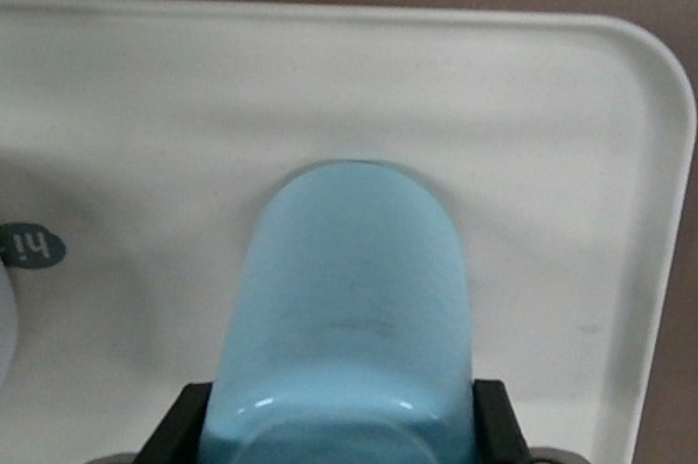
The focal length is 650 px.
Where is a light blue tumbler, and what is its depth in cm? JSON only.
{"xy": [338, 451], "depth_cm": 12.2}
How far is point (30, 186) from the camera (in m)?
0.195
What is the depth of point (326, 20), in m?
0.182
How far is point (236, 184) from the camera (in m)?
0.196
